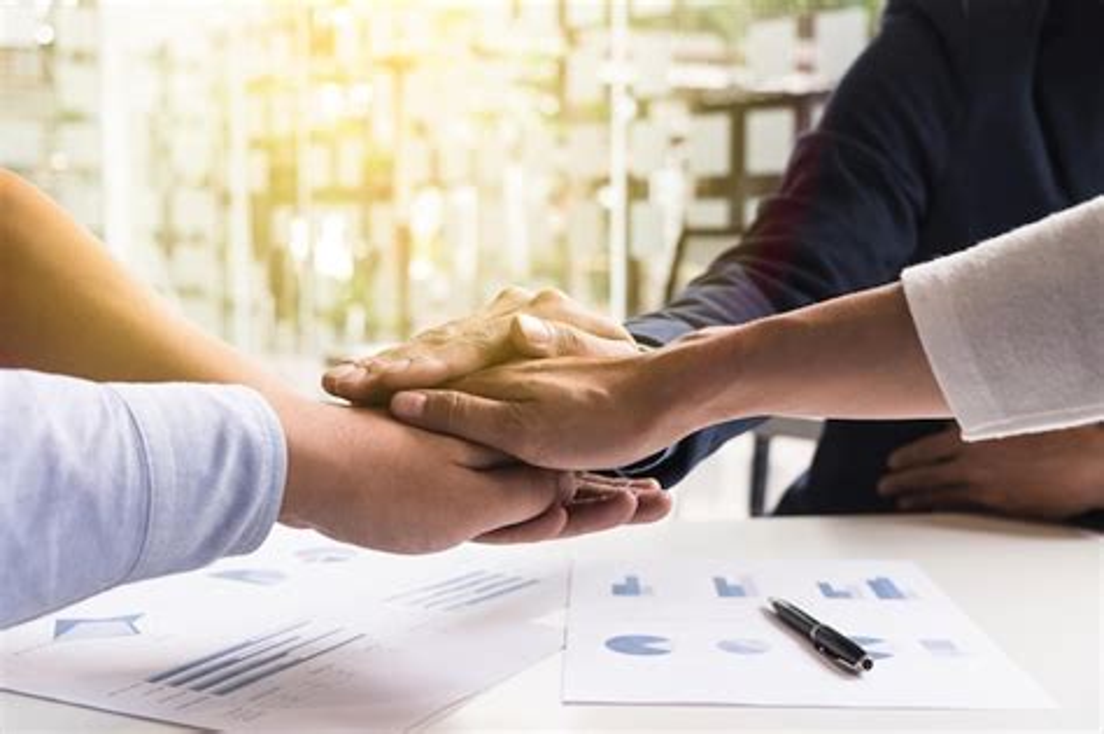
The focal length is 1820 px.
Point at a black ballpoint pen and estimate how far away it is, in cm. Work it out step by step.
Pixel: (823, 637)
Edges: (767, 600), (872, 667)
Size in the image = sqrt((872 - 767)^2 + (667 - 600)^2) = 125 px
Physical size ≈ 7.3 cm
Depth = focal length * physical size / size in the image = 1820 * 7.3 / 125 = 106.3 cm
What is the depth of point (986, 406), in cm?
110.0
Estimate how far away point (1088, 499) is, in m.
1.43
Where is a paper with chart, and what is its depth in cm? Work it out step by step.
Pixel: (769, 658)
Edges: (569, 625), (1049, 700)
Size in the image = sqrt((1049 - 569)^2 + (700 - 625)^2) = 486 px
Physical size ≈ 29.2 cm
Depth = focal length * physical size / size in the image = 1820 * 29.2 / 486 = 109.3 cm
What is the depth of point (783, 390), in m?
1.17
